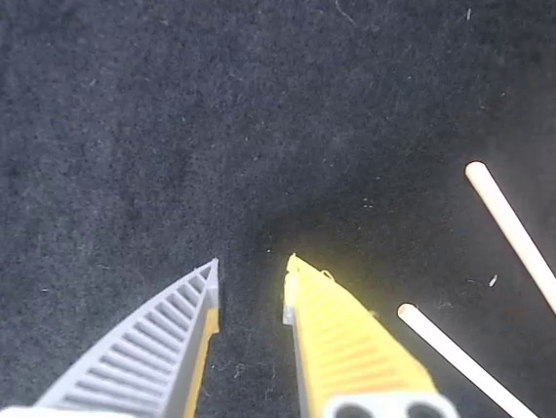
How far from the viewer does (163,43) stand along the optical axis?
0.395 ft

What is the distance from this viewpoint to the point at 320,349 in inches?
3.71

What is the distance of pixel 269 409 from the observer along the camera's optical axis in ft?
0.484

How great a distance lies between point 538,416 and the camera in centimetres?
15.4

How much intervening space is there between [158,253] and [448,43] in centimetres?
10.3

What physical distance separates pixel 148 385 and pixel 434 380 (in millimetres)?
107

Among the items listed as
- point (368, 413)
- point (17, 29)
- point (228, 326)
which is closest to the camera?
point (368, 413)

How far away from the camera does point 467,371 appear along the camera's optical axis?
149 millimetres

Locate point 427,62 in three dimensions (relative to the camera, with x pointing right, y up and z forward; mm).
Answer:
(42, 41, 126)

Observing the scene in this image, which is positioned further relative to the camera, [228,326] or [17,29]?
[228,326]

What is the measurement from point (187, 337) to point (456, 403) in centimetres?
10.7

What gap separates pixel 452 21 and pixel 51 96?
0.113 metres

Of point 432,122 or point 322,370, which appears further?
point 432,122

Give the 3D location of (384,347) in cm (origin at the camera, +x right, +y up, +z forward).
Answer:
(2.2, -2.9, 9.3)

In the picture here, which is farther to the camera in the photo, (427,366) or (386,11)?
(427,366)

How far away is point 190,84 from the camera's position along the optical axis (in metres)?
0.123

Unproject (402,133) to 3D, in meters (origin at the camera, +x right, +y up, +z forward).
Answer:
(0.036, 0.022, 0.130)

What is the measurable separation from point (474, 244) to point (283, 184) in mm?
62

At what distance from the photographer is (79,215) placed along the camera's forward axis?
0.427 feet

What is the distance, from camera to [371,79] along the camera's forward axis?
126mm

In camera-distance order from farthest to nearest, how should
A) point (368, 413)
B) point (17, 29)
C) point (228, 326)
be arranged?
point (228, 326) > point (17, 29) > point (368, 413)

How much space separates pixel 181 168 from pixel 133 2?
1.80 inches

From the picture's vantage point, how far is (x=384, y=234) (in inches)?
5.38
